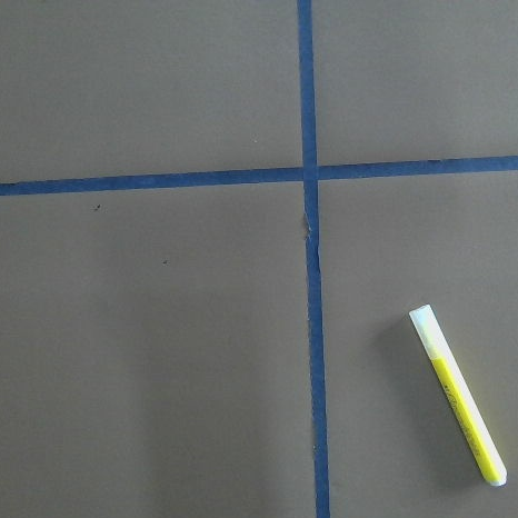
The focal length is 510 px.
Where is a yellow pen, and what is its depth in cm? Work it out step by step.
Position in the image: (456, 394)
Edges: (419, 308), (500, 485)
Apparent size = √((500 - 419)² + (485 - 308)²) = 195 px
True size ≈ 13.4 cm
Depth = focal length · true size / apparent size = 510 · 13.4 / 195 = 35.0 cm
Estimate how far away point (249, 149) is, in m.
0.376
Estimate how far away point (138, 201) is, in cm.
38.1
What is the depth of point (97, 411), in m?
0.382
